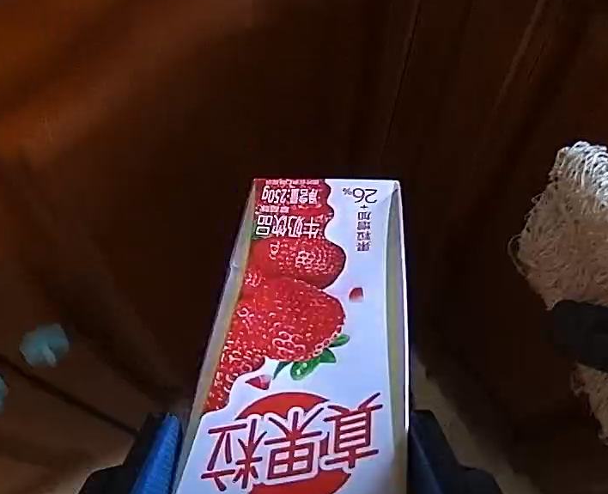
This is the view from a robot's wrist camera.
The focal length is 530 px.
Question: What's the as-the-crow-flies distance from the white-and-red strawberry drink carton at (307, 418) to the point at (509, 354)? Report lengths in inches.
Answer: 21.4 in

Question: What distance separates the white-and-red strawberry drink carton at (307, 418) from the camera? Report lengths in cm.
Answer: 11.1 cm

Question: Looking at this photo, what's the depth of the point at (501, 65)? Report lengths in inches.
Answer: 14.4 in

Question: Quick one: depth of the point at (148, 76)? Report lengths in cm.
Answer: 25.2 cm

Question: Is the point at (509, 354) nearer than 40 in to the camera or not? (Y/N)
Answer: Y

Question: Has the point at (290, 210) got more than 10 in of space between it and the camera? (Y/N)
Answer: N

